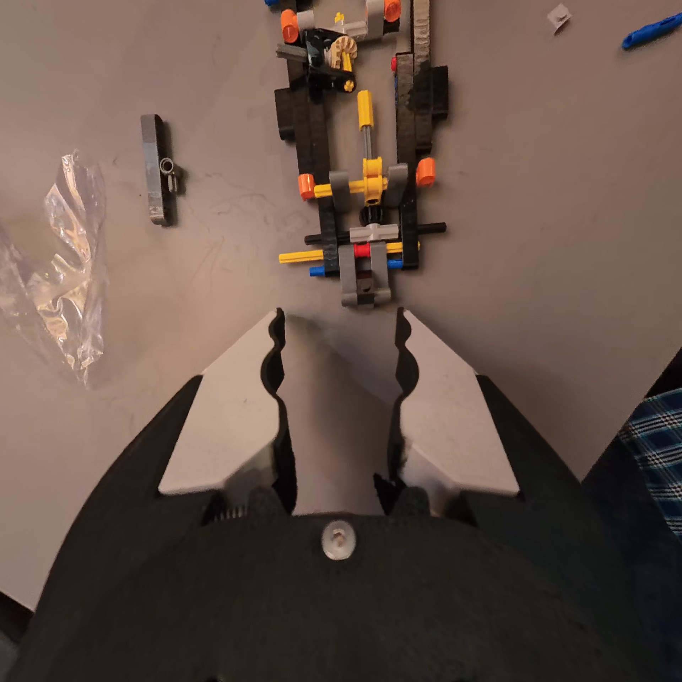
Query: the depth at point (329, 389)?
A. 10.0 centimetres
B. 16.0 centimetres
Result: B
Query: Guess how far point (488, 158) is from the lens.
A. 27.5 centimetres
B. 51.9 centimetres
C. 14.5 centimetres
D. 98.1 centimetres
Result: C
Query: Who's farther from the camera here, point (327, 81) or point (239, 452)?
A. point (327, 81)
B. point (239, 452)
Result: A
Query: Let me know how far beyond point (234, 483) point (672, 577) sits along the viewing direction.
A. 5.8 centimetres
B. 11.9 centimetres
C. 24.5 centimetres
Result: B
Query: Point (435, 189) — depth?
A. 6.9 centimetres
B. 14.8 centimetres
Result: B
